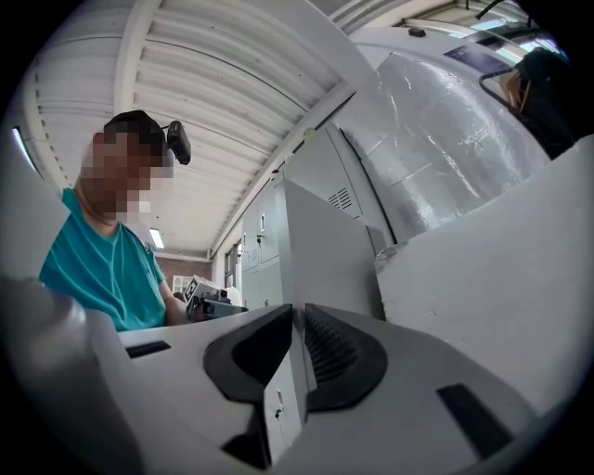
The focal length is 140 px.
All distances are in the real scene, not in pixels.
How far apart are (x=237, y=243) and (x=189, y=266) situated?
7.620 ft

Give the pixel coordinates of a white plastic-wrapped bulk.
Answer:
[454,121]

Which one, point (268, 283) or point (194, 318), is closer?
point (194, 318)

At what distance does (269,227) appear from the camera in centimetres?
69.0

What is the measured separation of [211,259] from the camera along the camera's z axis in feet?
14.969

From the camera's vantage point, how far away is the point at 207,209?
250.2 cm

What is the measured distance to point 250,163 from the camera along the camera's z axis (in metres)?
1.769

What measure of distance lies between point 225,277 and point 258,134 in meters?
3.977

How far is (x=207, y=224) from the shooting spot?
298.6 cm

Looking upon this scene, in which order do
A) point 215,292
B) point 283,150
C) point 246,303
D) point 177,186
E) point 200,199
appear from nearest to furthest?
point 215,292, point 246,303, point 283,150, point 177,186, point 200,199

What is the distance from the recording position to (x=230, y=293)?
174.0 centimetres

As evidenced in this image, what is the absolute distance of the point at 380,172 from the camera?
12.93 inches

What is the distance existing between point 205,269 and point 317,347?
18.257 feet

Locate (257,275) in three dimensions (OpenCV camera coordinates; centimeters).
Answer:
(-22.0, 20.3, 71.8)

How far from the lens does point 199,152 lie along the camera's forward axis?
140.8 centimetres

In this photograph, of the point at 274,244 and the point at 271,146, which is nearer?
the point at 274,244

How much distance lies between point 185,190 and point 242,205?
3.429 feet

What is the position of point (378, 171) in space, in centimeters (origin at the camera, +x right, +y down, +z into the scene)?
(21.8, -18.1, 33.4)
